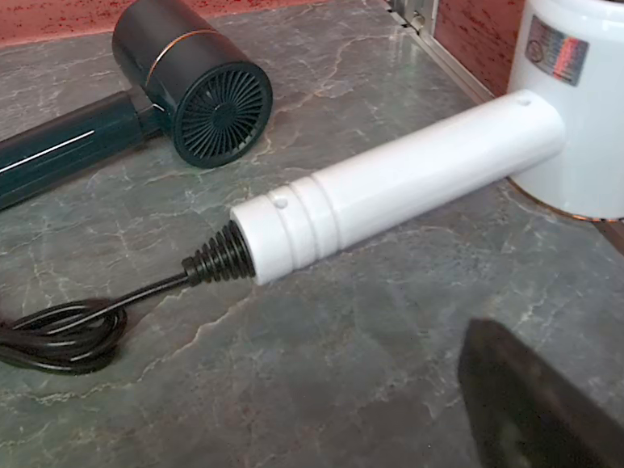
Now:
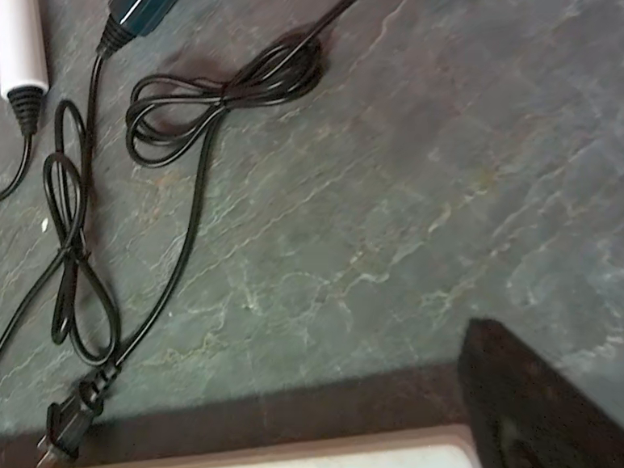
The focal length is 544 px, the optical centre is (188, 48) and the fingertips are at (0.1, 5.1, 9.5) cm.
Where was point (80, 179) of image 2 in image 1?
out of view
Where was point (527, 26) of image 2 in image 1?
[336, 393]
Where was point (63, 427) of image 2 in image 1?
out of view
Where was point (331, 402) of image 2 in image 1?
out of view
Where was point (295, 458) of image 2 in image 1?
out of view
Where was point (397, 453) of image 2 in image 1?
out of view
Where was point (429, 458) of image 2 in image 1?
out of view
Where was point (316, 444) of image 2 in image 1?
out of view
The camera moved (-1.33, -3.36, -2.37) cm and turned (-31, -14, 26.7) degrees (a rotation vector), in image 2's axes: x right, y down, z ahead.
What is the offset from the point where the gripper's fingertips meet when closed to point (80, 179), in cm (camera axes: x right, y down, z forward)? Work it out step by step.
Same point in image 1: out of view, so can't triangulate
Depth: about 33.7 cm
Right of the camera: about -6.7 cm
Down from the camera: about 7.6 cm
Offset = (right, down, depth) - fingertips = (-6.7, 7.6, 33.7) - (0.1, 5.1, 9.5) = (-6.8, 2.5, 24.2) cm
Is that point where the fingertips would close? no
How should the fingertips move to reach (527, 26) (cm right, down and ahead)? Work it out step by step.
Same point in image 1: (336, 393)
Lens distortion: small, but non-square pixels can throw off triangulation
Depth: about 23.9 cm
Right of the camera = (x - centre x) * depth / focal length = (527 - 188) * 23.9 / 544 = 14.9 cm
Down from the camera = (y - centre y) * depth / focal length = (26 - 48) * 23.9 / 544 = -1.0 cm
Offset = (right, down, depth) - fingertips = (14.9, -1.0, 23.9) - (0.1, 5.1, 9.5) = (14.8, -6.1, 14.4) cm
Is that point where the fingertips would close? no
